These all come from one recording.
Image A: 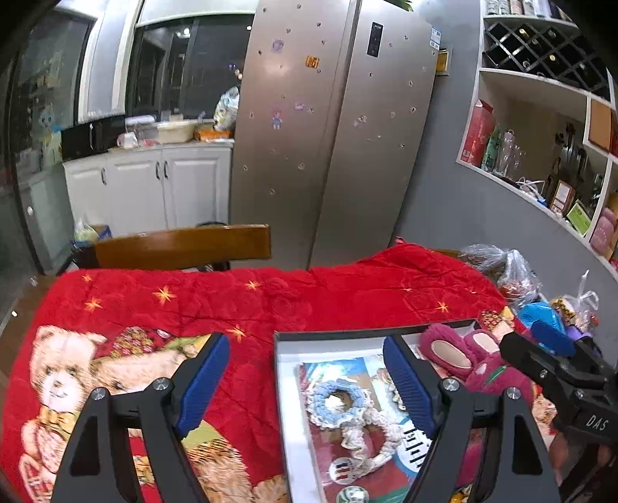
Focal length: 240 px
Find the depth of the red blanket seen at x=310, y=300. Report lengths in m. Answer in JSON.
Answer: {"answer_m": 0.340}
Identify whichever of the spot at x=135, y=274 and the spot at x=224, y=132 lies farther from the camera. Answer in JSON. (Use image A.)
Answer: {"answer": "spot at x=224, y=132"}
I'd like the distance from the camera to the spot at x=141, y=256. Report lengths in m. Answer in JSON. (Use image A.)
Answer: {"answer_m": 0.407}
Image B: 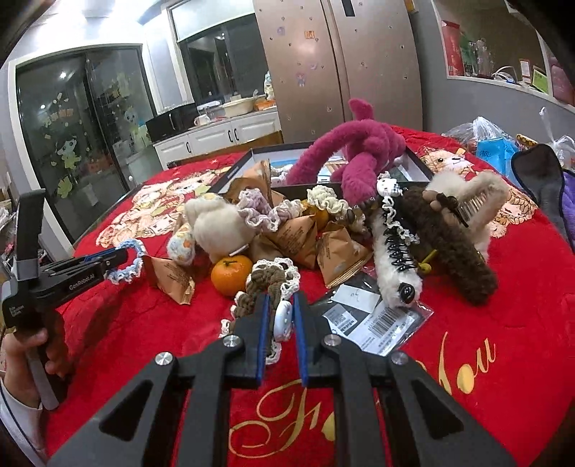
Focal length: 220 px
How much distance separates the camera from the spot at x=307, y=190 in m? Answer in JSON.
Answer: {"answer_m": 0.226}
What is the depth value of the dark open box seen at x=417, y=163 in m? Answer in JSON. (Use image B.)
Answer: {"answer_m": 0.279}
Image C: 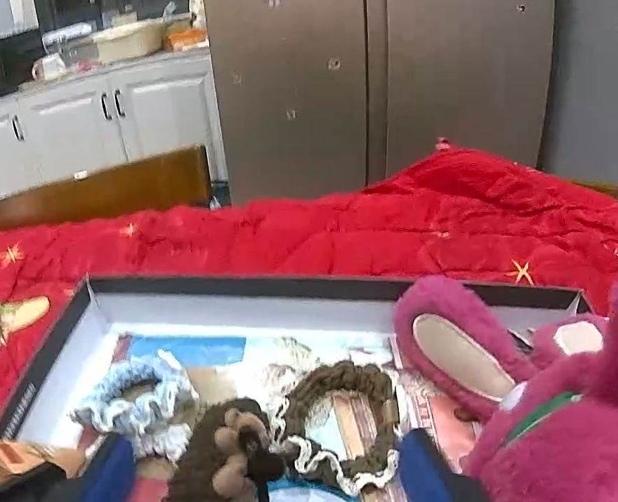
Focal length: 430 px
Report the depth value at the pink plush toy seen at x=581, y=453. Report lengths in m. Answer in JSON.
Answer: {"answer_m": 0.093}
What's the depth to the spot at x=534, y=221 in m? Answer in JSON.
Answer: {"answer_m": 0.351}
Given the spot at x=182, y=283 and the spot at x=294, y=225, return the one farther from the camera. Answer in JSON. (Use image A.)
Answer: {"answer": "spot at x=294, y=225"}
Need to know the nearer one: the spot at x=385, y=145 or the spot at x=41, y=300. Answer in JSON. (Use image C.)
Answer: {"answer": "spot at x=41, y=300"}
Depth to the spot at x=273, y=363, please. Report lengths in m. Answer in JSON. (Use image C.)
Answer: {"answer_m": 0.229}
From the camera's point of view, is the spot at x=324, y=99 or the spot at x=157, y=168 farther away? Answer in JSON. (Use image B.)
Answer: {"answer": "spot at x=157, y=168"}
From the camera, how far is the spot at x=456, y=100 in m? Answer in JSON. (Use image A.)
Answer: {"answer_m": 0.829}
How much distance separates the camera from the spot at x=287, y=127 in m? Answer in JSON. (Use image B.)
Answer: {"answer_m": 1.225}
